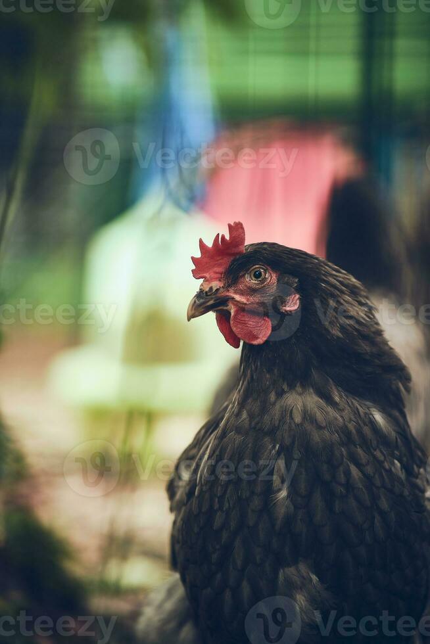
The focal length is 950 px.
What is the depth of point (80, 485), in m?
1.338
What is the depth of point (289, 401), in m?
0.978
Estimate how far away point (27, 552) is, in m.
1.336
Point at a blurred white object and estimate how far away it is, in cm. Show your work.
Location: (144, 317)
Opposite edges: (135, 408), (160, 191)
Size in pixels = sqrt((160 - 135)^2 + (408 - 191)^2) = 218 px
Real size ≈ 30.0 cm
Depth = focal length * real size / size in pixels = 950 * 30.0 / 218 = 130.7 cm
